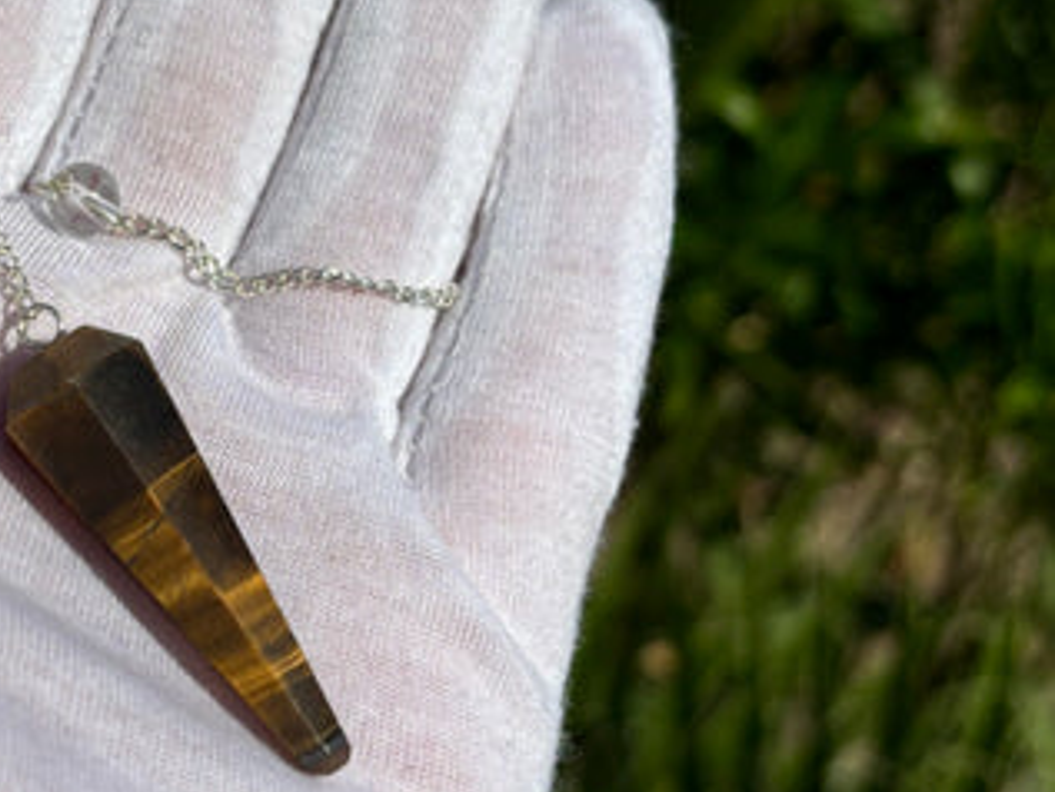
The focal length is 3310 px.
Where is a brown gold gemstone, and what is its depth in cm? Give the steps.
Position in the image: (168, 524)
Edges: (44, 347), (337, 770)
Span in the image = √((337 − 44)² + (770 − 347)²) = 515 px
Physical span ≈ 4.2 cm
Distance = focal length × physical span / span in the image = 3310 × 4.2 / 515 = 27.0 cm
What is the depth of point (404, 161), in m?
0.30
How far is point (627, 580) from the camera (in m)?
0.36
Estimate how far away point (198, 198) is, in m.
0.29
